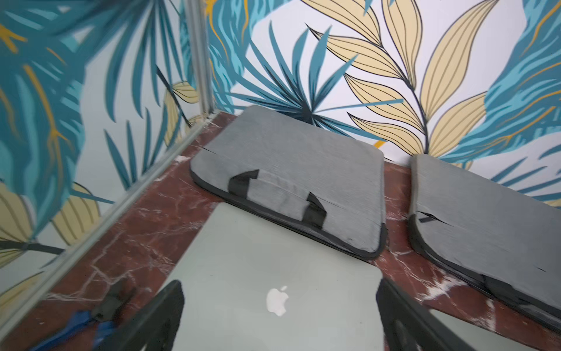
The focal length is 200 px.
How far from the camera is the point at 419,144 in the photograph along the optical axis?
0.536 meters

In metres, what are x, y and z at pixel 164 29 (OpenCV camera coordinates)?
(-0.239, -0.282, 0.407)

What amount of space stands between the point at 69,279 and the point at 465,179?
79.0 centimetres

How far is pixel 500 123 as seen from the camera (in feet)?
1.507

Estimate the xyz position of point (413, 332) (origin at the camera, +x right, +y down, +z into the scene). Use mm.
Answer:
(48, 53, 70)

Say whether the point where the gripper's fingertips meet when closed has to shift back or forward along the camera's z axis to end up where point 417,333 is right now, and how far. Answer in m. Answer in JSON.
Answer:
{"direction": "back", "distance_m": 0.027}

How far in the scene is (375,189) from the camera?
423 mm

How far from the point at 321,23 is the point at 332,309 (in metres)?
0.509

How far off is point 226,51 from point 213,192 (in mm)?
361

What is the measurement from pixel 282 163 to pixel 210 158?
0.500 feet

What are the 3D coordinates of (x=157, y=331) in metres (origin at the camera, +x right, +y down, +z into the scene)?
(-0.047, 0.057, 0.076)

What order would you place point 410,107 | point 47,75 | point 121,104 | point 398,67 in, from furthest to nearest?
point 410,107, point 398,67, point 121,104, point 47,75

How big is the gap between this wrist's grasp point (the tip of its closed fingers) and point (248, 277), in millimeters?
224

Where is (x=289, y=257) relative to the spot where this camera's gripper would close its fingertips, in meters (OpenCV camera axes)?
(0.016, 0.076, 0.227)

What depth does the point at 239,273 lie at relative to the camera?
29.5 cm

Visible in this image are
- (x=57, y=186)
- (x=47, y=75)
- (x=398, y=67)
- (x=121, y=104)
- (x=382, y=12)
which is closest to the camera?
(x=47, y=75)

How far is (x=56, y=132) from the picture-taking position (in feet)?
0.903

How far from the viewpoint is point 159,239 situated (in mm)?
321

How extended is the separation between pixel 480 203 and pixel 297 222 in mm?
424

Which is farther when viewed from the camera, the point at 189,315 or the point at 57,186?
the point at 57,186

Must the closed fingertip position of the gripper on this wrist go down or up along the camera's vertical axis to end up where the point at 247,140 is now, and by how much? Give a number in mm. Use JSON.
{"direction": "up", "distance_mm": 126}

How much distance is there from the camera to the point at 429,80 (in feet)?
1.449

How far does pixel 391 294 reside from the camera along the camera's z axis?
83mm

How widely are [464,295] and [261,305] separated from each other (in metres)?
0.348

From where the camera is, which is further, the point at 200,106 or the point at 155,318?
the point at 200,106

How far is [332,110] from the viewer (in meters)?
0.539
